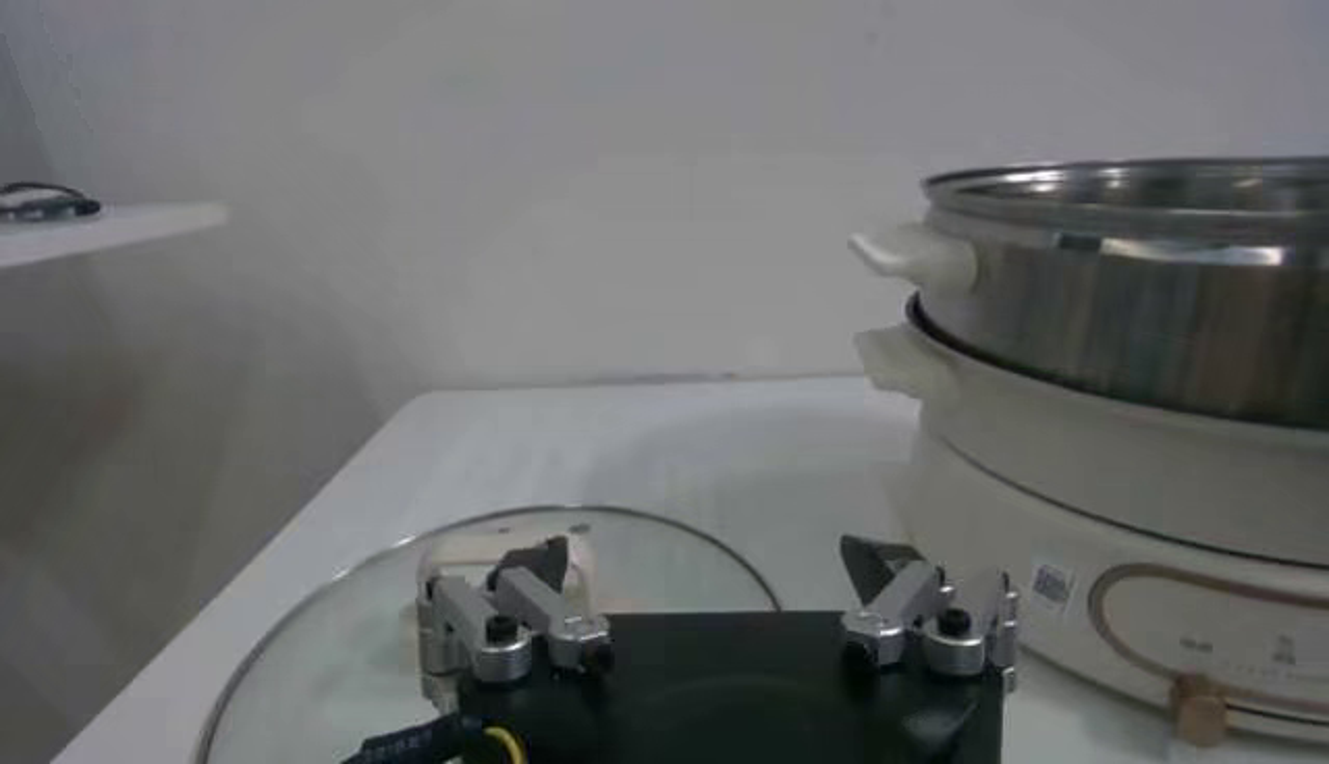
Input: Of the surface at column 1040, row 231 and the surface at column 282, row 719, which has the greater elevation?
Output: The surface at column 1040, row 231.
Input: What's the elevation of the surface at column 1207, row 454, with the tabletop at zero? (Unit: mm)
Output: ~134 millimeters.
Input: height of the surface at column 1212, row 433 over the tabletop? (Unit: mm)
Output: ~144 millimeters.
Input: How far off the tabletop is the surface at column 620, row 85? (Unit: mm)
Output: ~289 millimeters.
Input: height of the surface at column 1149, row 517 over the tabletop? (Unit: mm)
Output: ~100 millimeters.
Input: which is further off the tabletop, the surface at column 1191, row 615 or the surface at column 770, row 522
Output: The surface at column 1191, row 615.
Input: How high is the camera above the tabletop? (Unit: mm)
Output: ~257 millimeters.
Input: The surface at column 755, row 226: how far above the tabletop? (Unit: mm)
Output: ~158 millimeters.
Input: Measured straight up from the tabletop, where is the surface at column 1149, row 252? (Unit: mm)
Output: ~207 millimeters.
